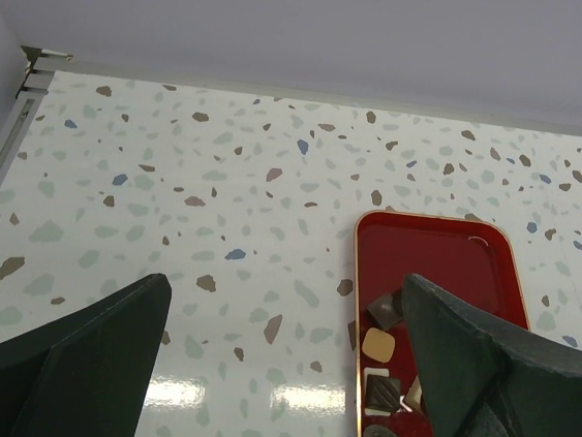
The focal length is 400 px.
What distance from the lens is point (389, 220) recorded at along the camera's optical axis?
0.42 meters

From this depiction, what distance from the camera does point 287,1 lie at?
0.43 m

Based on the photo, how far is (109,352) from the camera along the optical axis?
0.10 metres

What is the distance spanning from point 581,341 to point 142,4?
58.4 cm

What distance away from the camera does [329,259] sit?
0.40 meters

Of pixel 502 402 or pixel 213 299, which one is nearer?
pixel 502 402

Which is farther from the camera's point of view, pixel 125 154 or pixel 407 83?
pixel 407 83

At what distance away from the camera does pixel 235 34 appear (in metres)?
0.47

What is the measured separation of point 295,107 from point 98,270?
11.21 inches

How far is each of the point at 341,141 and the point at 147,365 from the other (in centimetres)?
38.9

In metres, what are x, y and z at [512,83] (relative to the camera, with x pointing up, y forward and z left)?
(0.174, 0.500, -0.284)

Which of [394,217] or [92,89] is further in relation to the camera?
[92,89]

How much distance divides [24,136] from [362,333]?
406mm

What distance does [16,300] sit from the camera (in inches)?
13.82

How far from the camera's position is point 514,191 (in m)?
0.47

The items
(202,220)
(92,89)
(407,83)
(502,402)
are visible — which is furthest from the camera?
(407,83)

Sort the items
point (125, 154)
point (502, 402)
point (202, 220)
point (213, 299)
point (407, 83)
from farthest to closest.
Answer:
point (407, 83) → point (125, 154) → point (202, 220) → point (213, 299) → point (502, 402)

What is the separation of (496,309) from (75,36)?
569 millimetres

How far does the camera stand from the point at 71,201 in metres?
0.40

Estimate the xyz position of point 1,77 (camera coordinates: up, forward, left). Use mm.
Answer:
(162, 471, 333)

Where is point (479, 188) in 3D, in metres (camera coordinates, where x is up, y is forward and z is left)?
(0.035, 0.465, -0.222)

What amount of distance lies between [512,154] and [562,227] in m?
0.11

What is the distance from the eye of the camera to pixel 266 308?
37.1 centimetres
